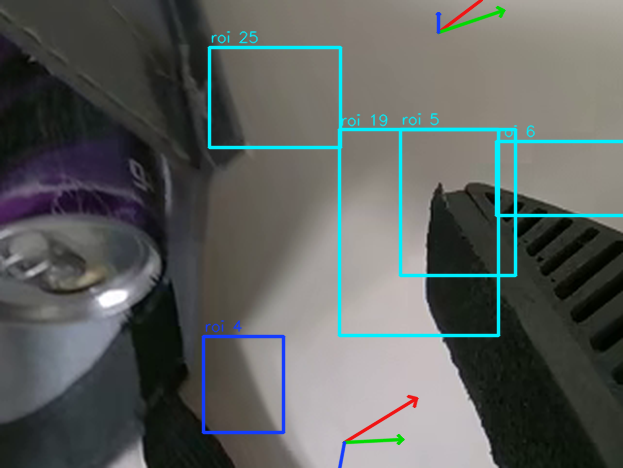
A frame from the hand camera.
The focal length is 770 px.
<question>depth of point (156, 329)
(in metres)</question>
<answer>Approx. 0.204 m</answer>
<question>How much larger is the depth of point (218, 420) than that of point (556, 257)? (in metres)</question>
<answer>Approx. 0.094 m</answer>
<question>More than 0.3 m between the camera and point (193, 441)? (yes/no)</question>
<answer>No</answer>
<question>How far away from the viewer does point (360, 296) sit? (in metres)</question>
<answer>Approx. 0.174 m</answer>
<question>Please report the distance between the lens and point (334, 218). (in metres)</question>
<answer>Approx. 0.183 m</answer>
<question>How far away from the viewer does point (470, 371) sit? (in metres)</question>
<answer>Approx. 0.104 m</answer>
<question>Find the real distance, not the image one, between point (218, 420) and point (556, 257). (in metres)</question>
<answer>Approx. 0.116 m</answer>
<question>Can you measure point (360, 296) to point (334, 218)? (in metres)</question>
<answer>Approx. 0.020 m</answer>
